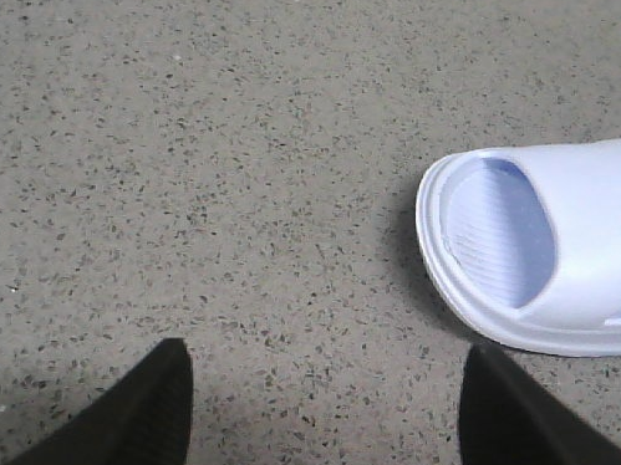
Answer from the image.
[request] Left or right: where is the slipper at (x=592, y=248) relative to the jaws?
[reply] Right, I think.
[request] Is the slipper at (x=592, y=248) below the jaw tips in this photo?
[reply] No.
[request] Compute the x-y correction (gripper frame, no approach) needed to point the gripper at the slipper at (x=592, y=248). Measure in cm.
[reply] Go 10.0cm right and 2.3cm down.
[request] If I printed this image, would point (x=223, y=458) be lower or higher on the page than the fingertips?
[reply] In the image, point (x=223, y=458) appears lower than the fingertips.
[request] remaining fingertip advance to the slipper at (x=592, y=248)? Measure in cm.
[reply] About 11.4cm, forward only.
